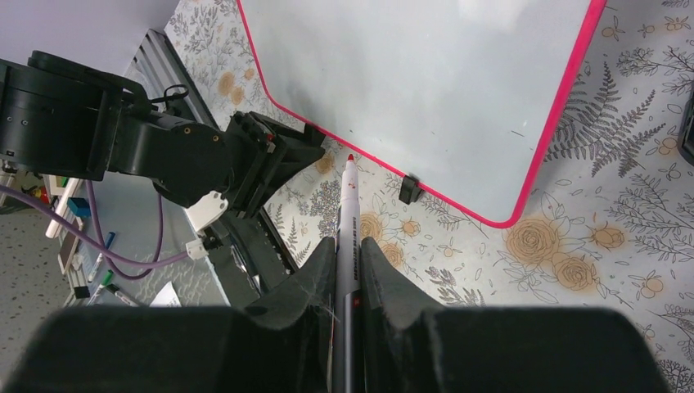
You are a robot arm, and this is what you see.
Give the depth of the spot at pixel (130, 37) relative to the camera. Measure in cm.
It's roughly 73.3 cm from the lens.
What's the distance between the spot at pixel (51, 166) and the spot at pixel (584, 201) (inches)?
Straight line: 16.0 in.
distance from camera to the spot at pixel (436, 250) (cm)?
It's 36.2 cm away.
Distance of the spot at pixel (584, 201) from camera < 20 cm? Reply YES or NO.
NO
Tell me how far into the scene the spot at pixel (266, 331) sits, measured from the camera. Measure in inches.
1.7 in or so.
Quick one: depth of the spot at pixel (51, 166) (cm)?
23.9 cm or so.
